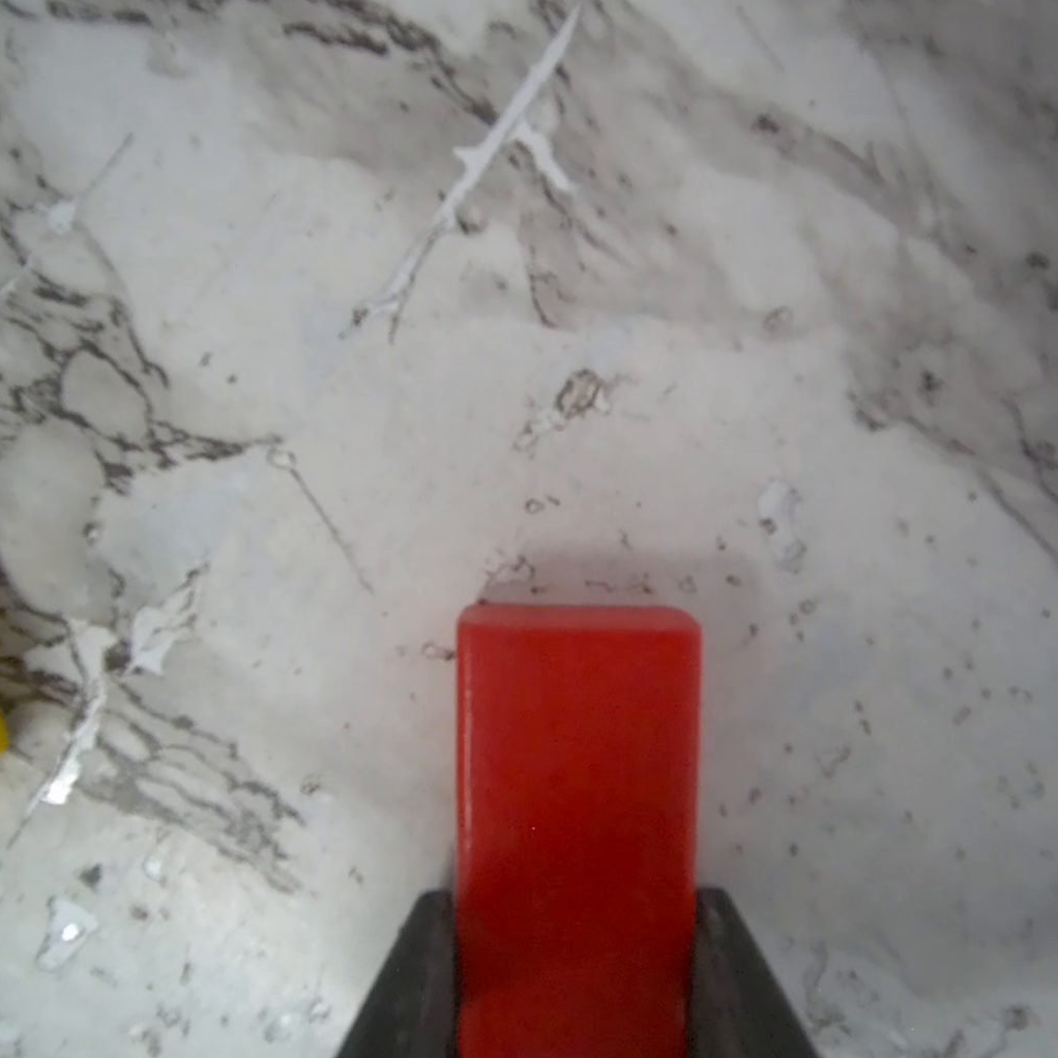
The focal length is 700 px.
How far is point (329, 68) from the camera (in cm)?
8.9
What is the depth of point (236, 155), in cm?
9.0
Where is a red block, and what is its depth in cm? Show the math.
Position in the image: (581, 681)
Opposite edges: (459, 866), (693, 872)
Span in pixels = √((693 − 459)² + (872 − 866)²) = 234 px
Physical span ≈ 2.8 cm
Depth = focal length × physical span ÷ span in pixels = 700 × 2.8 ÷ 234 = 8.4 cm
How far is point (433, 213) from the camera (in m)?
0.091
